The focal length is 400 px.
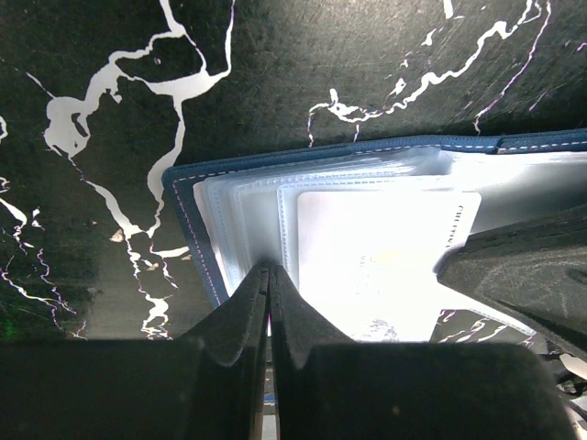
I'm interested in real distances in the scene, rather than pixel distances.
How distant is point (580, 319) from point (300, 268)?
0.296 ft

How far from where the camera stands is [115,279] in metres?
0.162

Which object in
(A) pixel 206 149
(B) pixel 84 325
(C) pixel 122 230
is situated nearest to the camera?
(A) pixel 206 149

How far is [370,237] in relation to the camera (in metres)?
0.139

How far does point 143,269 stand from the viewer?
159 millimetres

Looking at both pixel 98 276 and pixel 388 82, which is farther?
pixel 98 276

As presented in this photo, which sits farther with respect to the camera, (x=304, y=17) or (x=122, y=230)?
(x=122, y=230)

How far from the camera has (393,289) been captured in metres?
0.161

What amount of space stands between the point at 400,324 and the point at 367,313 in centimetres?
1.9

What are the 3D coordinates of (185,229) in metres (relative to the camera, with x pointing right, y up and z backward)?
(-0.038, -0.003, -0.140)

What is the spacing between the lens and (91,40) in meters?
0.085

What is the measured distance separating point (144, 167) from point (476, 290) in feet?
0.368

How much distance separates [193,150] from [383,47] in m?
0.058

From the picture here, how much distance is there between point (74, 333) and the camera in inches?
7.77

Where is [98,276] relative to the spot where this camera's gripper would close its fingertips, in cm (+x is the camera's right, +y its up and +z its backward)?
(-7.0, -0.4, -1.0)

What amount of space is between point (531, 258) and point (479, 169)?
31 millimetres

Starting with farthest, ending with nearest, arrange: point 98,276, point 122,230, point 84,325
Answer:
point 84,325, point 98,276, point 122,230

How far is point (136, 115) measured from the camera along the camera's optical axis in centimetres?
10.2

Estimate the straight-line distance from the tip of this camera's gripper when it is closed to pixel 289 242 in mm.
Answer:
17

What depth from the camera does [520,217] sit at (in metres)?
0.140

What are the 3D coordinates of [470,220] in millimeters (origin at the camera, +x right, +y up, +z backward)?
(60, 0, -136)

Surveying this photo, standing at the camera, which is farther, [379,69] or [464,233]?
[464,233]

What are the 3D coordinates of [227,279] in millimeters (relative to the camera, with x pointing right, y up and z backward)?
(-26, -23, -156)

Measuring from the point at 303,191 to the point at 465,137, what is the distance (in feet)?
0.168

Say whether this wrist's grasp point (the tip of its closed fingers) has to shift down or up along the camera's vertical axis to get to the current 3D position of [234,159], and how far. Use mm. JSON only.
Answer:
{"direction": "up", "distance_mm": 37}

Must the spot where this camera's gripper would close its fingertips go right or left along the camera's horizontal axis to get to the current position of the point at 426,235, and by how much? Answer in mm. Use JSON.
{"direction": "right", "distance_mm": 55}

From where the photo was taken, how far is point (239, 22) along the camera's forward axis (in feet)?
0.287
